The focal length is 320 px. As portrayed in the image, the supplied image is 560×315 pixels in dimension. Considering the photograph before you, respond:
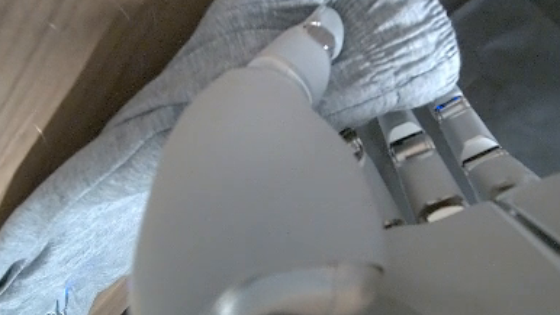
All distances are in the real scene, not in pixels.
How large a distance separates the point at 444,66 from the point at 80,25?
0.142 meters

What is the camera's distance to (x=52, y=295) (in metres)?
0.225

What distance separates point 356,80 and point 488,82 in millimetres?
468

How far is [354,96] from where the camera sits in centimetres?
12.3

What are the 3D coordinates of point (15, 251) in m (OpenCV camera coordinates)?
(-0.142, 0.047, 0.180)

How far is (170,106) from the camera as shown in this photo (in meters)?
0.133

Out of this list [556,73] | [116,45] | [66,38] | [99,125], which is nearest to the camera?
[66,38]

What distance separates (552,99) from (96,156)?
1.892ft

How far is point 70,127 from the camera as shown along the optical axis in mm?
167

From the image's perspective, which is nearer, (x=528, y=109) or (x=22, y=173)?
(x=22, y=173)

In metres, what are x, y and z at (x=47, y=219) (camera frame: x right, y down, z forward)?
(-0.116, 0.028, 0.165)

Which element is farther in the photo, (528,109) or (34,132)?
(528,109)

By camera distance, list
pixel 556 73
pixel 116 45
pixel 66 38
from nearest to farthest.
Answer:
pixel 66 38 → pixel 116 45 → pixel 556 73

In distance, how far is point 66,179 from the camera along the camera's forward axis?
5.99 inches

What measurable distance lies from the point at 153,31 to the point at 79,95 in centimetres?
4.4

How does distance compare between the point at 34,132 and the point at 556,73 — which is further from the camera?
the point at 556,73

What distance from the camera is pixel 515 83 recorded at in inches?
18.44

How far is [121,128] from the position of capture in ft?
0.461

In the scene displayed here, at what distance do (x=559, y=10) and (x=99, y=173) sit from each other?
60.7cm

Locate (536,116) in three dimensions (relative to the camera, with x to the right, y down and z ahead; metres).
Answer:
(0.381, -0.056, 0.462)

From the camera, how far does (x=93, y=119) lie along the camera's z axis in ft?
0.576

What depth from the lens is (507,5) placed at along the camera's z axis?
46.9cm

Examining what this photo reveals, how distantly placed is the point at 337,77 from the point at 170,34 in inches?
3.71
